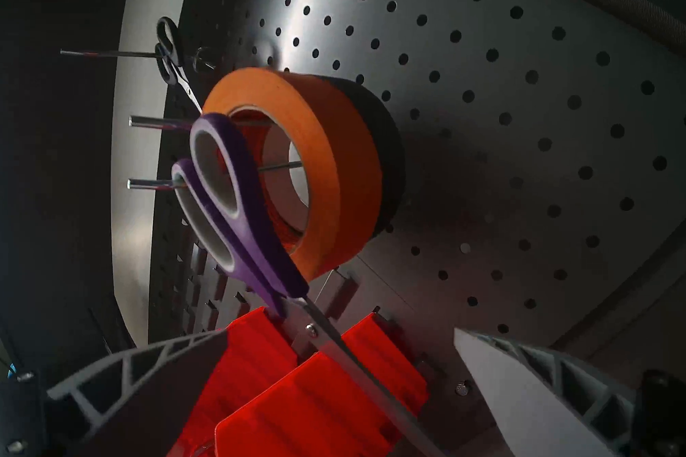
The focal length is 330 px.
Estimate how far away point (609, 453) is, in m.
0.048
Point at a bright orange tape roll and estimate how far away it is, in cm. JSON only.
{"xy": [317, 117], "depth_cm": 14.2}
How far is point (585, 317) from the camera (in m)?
0.172
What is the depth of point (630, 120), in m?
0.135
